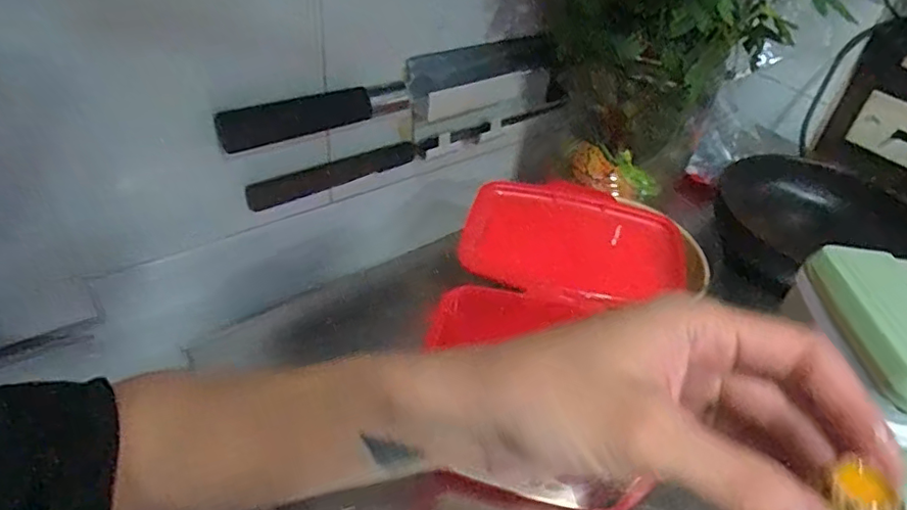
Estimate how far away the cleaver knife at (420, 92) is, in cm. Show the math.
Edge pixels: (213, 121), (550, 69)
Actual size parallel to the image plane ≈ 26.9 cm
Apparent size = √((550 − 213)² + (121 − 69)²) = 341 px
Focal length ≈ 590 px
Distance = focal length × actual size ÷ apparent size = 590 × 26.9 ÷ 341 = 46.5 cm
